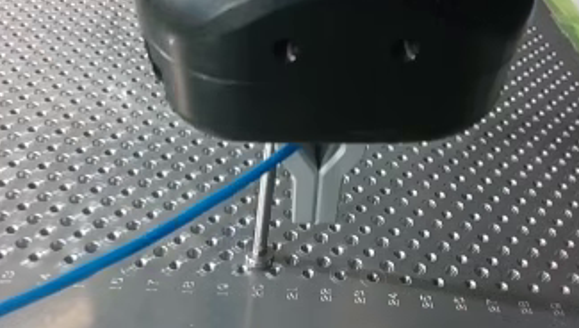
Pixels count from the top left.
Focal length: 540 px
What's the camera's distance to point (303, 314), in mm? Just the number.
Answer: 301
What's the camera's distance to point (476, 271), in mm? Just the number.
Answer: 344
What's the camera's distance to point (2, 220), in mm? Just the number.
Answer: 333
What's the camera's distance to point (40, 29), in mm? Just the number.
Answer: 514
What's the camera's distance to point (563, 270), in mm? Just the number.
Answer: 351
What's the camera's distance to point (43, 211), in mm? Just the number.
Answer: 337
